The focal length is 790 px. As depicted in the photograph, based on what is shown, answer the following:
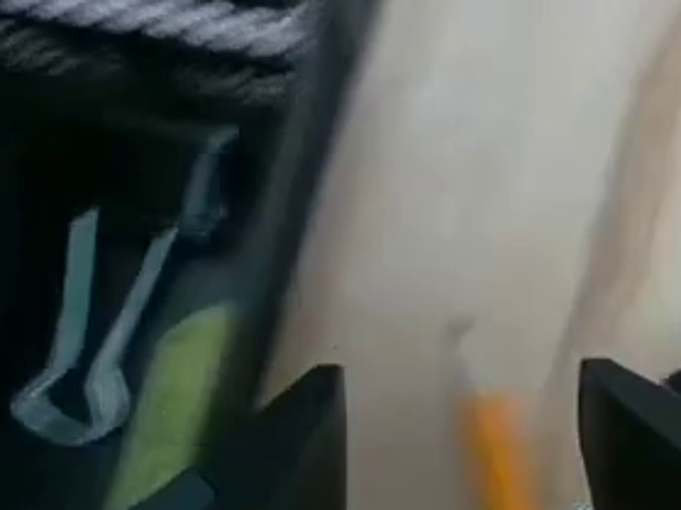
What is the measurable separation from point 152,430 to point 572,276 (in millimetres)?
76

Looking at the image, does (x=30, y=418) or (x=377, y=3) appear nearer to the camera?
(x=30, y=418)

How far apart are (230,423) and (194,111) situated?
0.055 meters

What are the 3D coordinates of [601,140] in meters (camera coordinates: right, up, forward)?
(0.049, 0.022, 0.146)

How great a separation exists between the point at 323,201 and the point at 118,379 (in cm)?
4.8

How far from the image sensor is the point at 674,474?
0.247 feet

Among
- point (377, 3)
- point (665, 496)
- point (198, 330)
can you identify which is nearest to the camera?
point (665, 496)

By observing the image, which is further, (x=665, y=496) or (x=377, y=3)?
(x=377, y=3)

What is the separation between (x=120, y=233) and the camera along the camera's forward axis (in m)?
0.140

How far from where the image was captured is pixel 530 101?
0.490ft

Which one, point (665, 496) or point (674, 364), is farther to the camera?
point (674, 364)

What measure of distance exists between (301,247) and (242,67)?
34 mm

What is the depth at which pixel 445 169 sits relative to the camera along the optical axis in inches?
5.78

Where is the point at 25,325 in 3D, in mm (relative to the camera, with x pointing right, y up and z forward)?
(-54, -12, 138)

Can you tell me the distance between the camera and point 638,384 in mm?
94

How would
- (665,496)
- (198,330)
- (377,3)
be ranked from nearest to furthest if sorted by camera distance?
1. (665,496)
2. (198,330)
3. (377,3)

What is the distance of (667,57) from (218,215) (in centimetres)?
9.1

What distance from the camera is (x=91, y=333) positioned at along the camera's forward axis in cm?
13.7

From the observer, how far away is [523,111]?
0.488ft

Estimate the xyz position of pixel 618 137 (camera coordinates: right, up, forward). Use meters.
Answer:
(0.052, 0.022, 0.146)

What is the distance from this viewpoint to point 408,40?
6.12 inches

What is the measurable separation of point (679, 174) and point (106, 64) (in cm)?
10.7

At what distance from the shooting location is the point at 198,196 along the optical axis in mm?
140
